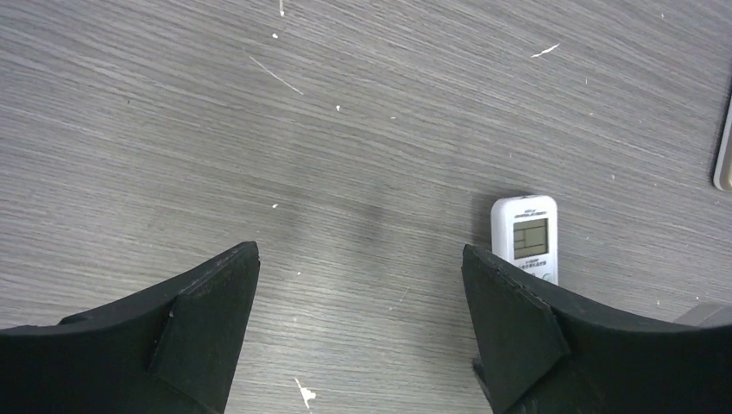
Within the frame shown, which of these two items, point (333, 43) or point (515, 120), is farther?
point (515, 120)

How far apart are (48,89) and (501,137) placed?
0.903ft

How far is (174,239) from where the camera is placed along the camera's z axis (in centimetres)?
21.8

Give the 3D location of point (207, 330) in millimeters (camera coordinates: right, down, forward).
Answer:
(-44, 34, 102)

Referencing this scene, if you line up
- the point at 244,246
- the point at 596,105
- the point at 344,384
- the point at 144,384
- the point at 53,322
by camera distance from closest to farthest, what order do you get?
the point at 144,384
the point at 244,246
the point at 53,322
the point at 344,384
the point at 596,105

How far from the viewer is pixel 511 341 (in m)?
0.100

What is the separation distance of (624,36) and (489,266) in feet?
0.913

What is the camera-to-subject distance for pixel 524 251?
255mm

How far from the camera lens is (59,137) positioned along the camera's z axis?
0.199 metres

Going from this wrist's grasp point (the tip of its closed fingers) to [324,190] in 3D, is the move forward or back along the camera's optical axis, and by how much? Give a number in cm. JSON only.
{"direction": "forward", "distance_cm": 8.8}

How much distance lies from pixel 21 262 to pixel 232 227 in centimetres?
11.0

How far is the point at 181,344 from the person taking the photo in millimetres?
88

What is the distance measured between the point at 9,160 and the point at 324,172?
167 mm

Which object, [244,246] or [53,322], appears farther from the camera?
[53,322]

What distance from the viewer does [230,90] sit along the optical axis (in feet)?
0.717

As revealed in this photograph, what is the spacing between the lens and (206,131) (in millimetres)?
217

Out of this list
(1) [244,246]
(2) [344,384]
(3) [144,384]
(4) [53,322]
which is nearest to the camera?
(3) [144,384]

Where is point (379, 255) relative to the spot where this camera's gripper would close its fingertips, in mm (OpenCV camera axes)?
(12, 14, 101)

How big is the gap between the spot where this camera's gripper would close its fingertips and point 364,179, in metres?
0.101

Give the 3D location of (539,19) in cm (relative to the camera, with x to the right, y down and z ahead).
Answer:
(12.5, -13.6, 26.6)

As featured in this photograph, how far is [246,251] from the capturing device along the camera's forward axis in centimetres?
13.6

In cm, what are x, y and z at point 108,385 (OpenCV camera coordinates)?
(-4.4, 3.0, 6.3)

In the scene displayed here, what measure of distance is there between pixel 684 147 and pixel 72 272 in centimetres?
45.2

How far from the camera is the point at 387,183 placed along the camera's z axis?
24.7 centimetres

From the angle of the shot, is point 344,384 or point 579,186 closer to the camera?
point 344,384

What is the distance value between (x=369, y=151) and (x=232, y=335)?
0.498 feet

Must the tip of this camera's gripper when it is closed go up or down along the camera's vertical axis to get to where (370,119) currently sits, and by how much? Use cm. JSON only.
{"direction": "up", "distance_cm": 7.6}
